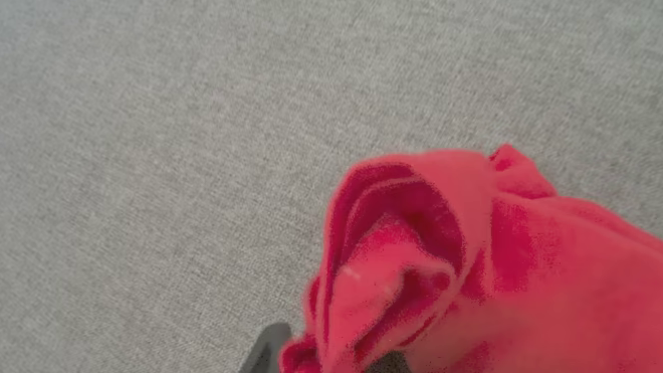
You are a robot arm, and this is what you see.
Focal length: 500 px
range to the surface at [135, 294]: 16.9 centimetres.
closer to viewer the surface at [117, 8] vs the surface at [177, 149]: The surface at [177, 149].
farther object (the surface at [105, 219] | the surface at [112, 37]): The surface at [112, 37].
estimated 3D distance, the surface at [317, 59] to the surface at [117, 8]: 10.5 centimetres.
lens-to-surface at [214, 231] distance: 16.8 centimetres.
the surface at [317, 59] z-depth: 18.4 centimetres.
